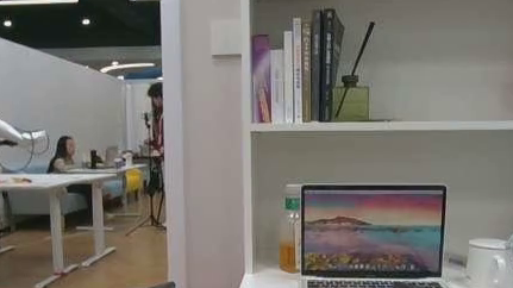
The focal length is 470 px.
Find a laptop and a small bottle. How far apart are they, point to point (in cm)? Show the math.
Laptop: pixel (371, 237), depth ≈ 100.0 cm
Small bottle: pixel (289, 221), depth ≈ 108.8 cm
Offset across the image ≈ 17.2 cm
Depth offset = 108.8 - 100.0 = 8.8 cm
Total distance = √(offset across the image² + depth offset²) = √(17.2² + 8.8²) = 19.3 cm
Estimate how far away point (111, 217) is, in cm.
602.0
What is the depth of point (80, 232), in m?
5.216
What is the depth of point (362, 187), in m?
0.982
